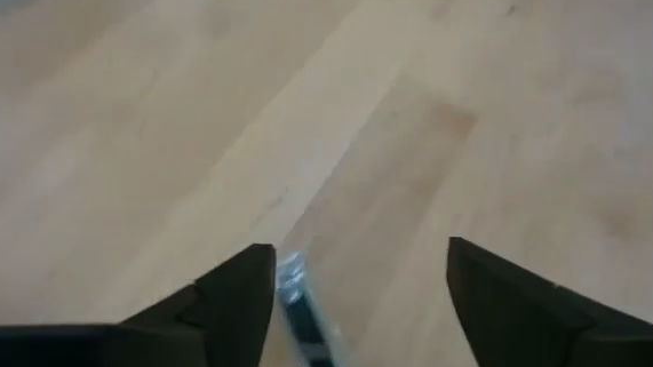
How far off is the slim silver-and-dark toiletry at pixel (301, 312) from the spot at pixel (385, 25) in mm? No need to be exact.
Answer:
about 186mm
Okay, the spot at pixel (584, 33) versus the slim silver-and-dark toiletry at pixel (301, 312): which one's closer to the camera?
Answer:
the slim silver-and-dark toiletry at pixel (301, 312)
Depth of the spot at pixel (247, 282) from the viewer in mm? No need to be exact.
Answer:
about 77mm
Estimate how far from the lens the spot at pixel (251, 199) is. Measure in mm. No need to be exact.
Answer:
about 176mm
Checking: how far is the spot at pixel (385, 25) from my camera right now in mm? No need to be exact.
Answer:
about 242mm
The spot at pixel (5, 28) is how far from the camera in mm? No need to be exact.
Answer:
about 200mm
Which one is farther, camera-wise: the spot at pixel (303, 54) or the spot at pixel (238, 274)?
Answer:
the spot at pixel (303, 54)
